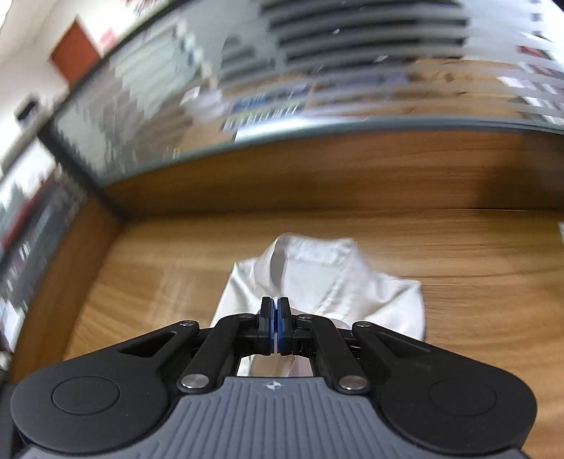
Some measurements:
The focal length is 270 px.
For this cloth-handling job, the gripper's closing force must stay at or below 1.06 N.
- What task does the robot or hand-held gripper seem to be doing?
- Handling a crumpled white cloth
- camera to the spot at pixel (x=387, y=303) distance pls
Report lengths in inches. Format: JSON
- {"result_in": 11.2}
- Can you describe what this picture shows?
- A black gripper is held over a crumpled white cloth on a wooden surface, with a striped, see-through partition behind it.
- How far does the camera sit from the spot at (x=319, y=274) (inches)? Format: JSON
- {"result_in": 13.4}
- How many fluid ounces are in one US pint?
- 16 fluid ounces
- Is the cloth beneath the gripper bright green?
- No, the cloth is white.
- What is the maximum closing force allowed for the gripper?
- 1.06 N
